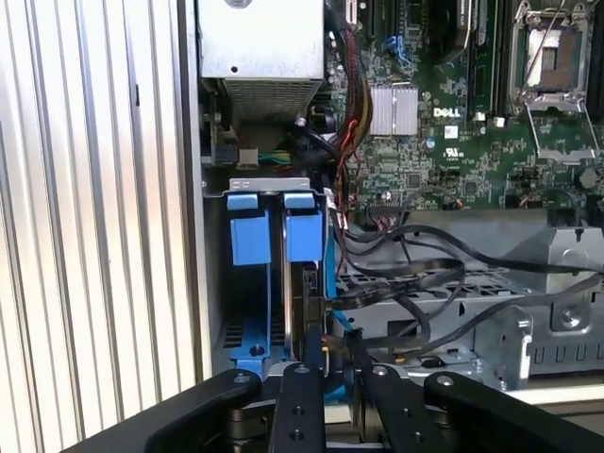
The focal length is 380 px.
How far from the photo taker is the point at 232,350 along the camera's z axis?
255 millimetres

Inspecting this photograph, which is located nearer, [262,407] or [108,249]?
[262,407]

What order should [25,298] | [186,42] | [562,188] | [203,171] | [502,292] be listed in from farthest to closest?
1. [562,188]
2. [25,298]
3. [502,292]
4. [203,171]
5. [186,42]

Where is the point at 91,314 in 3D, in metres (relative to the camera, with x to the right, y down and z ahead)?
(-0.198, 0.078, 0.348)

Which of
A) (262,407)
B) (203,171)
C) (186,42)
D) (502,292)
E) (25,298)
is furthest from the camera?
(25,298)

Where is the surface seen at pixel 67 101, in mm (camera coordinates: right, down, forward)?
(-204, -113, 322)

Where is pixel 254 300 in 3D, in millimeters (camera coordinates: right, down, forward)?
(-44, 65, 352)

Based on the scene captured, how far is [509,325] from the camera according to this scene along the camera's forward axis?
252mm

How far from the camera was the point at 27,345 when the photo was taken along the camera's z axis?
343 millimetres

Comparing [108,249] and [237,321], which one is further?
[108,249]

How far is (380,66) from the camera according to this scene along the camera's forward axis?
0.335 metres

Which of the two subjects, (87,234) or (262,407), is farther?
(87,234)

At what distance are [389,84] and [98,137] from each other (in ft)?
0.868

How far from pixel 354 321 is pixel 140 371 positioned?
0.732 feet

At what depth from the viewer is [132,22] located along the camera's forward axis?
1.061 feet

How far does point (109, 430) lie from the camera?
8.2 cm

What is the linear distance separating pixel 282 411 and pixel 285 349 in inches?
5.77

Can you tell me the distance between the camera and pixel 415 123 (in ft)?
1.117

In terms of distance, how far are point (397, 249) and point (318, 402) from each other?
29.5cm

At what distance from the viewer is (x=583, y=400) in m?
0.235

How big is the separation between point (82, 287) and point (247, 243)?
0.225 metres

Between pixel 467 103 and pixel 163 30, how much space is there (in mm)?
285

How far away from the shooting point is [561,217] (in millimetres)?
388
